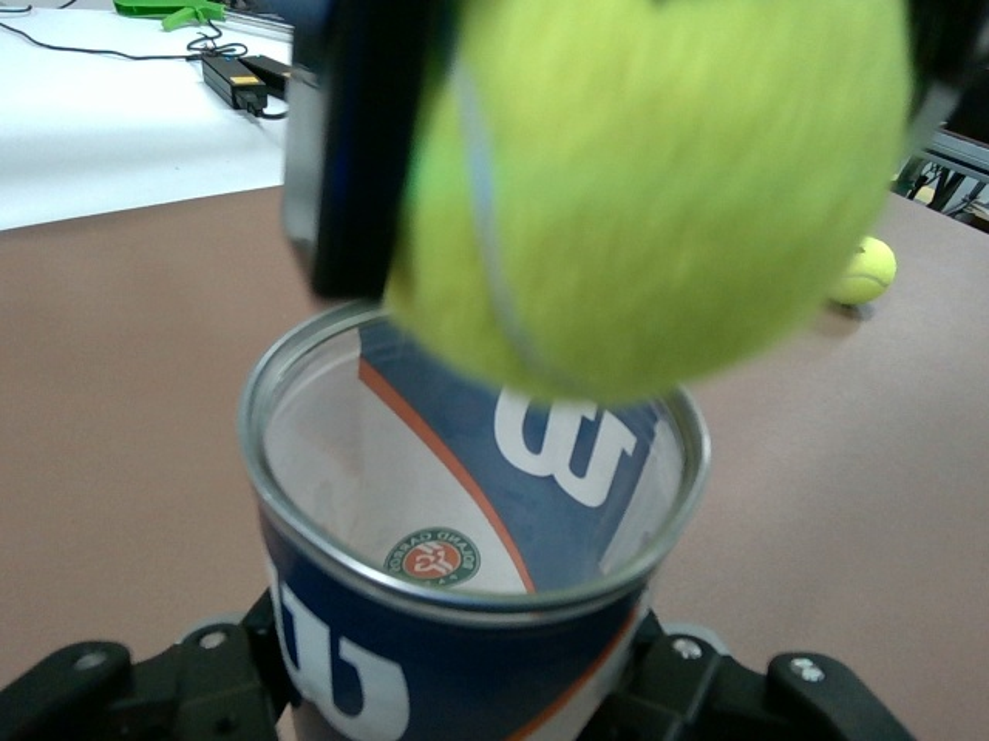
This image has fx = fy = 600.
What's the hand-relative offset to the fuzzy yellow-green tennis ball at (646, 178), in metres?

right: 0.026, up: 0.092 and back: 0.094

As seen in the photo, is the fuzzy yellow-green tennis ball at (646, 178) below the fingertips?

no

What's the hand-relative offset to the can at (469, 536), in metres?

right: 0.002, up: 0.019 and forward: 0.000

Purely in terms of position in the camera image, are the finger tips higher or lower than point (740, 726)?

higher

